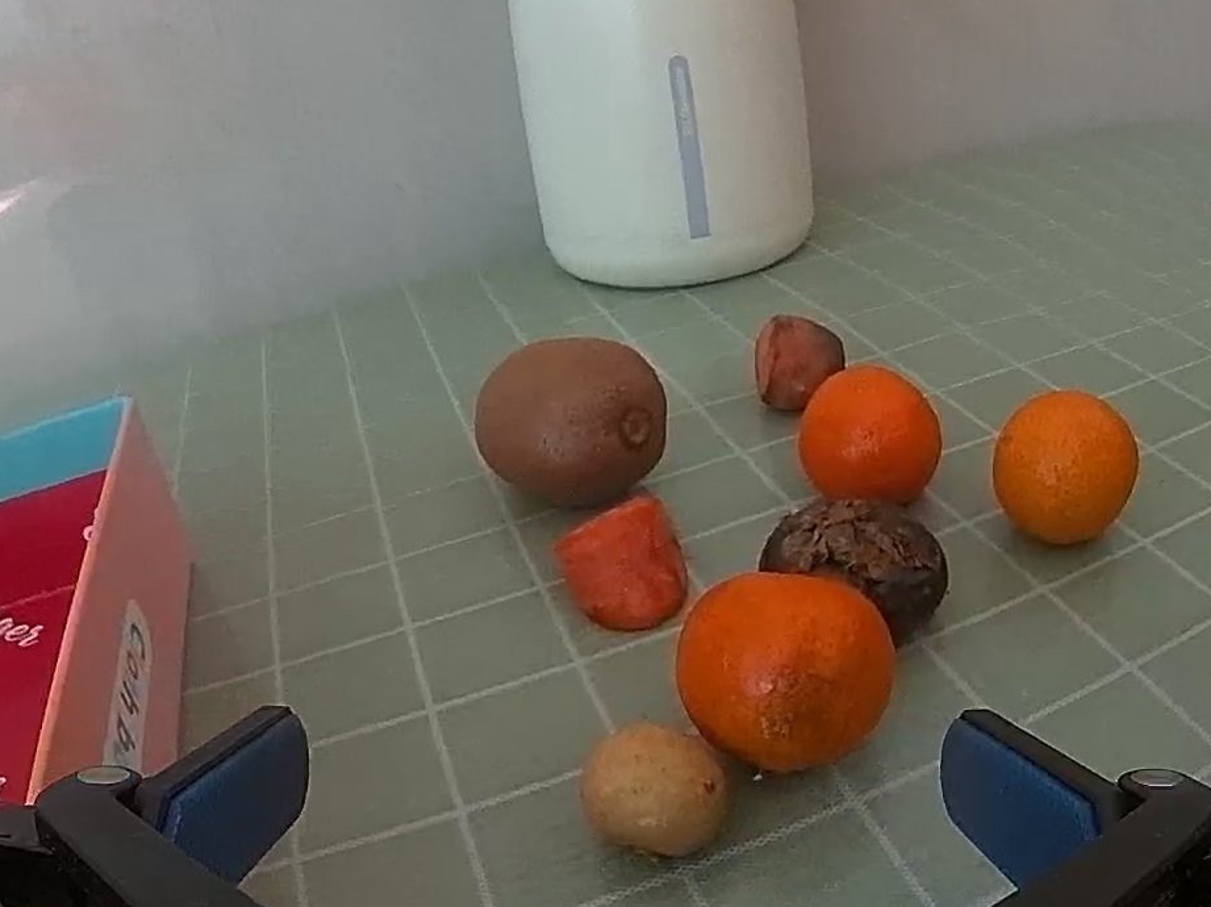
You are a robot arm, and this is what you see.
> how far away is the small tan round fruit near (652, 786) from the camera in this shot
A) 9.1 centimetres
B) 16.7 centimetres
B
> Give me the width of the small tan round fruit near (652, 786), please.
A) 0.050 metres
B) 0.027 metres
B
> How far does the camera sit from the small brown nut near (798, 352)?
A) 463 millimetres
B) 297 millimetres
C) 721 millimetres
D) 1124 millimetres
B
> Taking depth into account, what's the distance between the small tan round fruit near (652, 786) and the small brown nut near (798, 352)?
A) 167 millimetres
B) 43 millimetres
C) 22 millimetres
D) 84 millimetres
A
